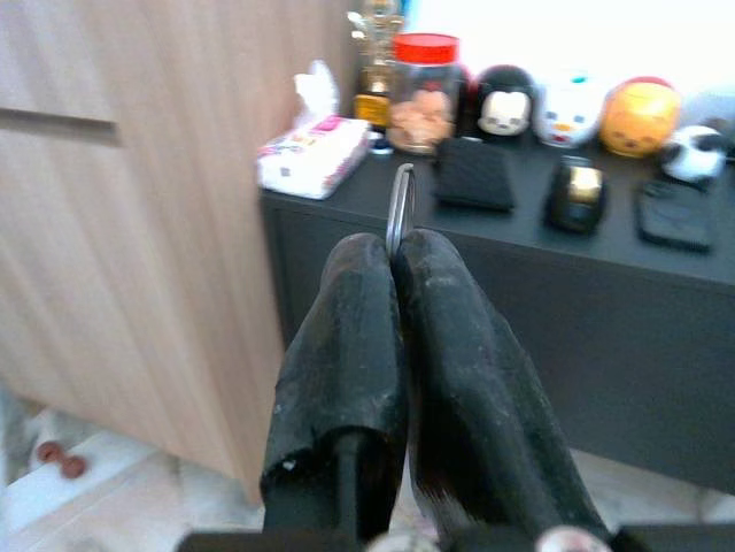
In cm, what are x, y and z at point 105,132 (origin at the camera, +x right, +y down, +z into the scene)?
(-24.7, -13.0, 43.6)

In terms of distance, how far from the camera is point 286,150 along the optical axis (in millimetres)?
597

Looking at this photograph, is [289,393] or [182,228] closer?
[289,393]

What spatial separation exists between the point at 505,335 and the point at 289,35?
67.6 centimetres

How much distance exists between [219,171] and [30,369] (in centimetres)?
61.5

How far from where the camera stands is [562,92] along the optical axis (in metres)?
0.72

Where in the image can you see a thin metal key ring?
(402,207)

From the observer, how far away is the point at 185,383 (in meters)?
0.66

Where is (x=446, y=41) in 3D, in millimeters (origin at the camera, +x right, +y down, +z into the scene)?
(118, -334, 675)

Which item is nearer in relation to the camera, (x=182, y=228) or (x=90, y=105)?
(x=90, y=105)

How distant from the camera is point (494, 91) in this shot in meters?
0.75

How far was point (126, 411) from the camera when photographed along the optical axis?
800 mm

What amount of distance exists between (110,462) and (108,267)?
22.37 inches

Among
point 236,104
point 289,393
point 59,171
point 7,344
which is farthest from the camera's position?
point 7,344

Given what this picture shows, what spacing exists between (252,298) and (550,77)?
23.55 inches

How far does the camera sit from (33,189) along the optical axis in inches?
20.74

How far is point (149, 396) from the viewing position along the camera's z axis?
2.386 feet

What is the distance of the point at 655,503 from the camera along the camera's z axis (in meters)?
0.85
